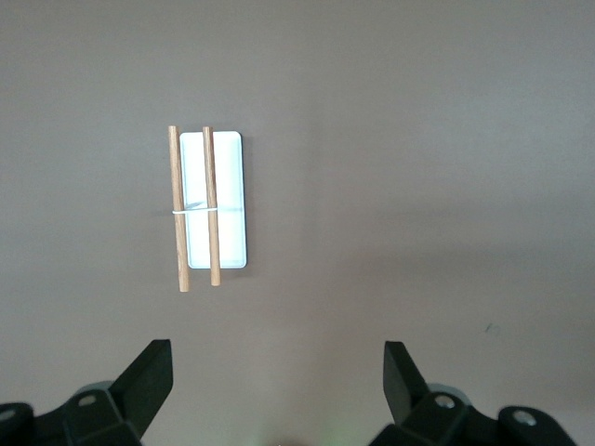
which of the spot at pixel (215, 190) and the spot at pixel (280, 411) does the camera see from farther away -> the spot at pixel (280, 411)
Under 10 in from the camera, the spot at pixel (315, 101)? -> no
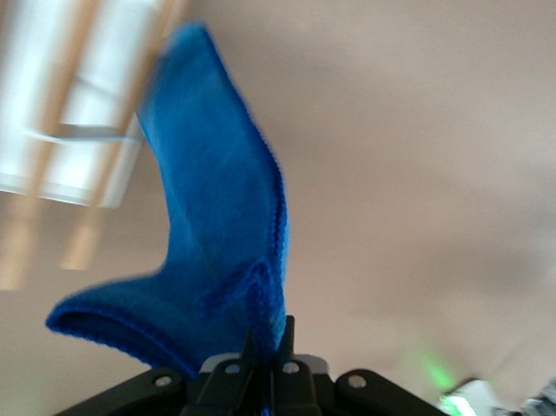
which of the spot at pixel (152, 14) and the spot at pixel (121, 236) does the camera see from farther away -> the spot at pixel (121, 236)
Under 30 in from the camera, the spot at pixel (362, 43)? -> yes
